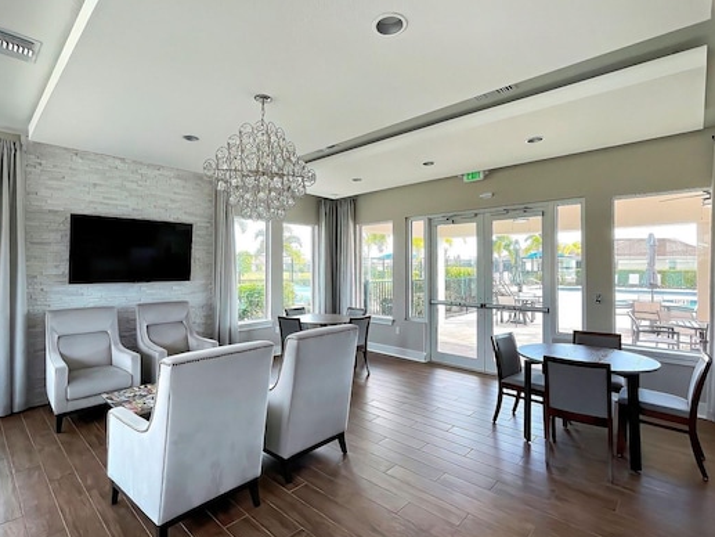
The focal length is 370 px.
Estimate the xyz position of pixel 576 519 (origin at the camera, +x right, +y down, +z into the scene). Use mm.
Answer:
(1295, 1499, 2296)

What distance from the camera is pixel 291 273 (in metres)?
6.61

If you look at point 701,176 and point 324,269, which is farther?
point 324,269

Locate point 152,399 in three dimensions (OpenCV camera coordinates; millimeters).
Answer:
(-1646, 1047, 2859)

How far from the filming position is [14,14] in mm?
2104

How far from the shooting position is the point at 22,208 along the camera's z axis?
3.65 m

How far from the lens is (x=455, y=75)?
2562mm

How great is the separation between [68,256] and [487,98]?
15.6 ft

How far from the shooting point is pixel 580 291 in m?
4.67

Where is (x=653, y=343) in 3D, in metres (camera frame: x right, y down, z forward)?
(3.23, 0.83, 4.25)

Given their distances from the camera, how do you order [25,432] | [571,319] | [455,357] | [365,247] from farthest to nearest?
1. [365,247]
2. [455,357]
3. [571,319]
4. [25,432]

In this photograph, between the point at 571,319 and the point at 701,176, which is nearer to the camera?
the point at 701,176

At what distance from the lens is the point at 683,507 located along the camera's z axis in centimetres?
244

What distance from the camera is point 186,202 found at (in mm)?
5102

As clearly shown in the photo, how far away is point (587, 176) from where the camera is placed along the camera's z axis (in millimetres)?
4607

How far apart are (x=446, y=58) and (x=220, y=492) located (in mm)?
2978

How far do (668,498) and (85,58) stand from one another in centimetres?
470

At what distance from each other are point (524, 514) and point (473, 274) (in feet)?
12.0

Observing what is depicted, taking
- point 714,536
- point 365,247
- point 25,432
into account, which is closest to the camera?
point 714,536

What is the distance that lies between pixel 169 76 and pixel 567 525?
12.5 feet

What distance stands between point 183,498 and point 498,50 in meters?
3.15

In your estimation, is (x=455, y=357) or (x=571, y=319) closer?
(x=571, y=319)

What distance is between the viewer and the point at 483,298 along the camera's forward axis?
5478 mm
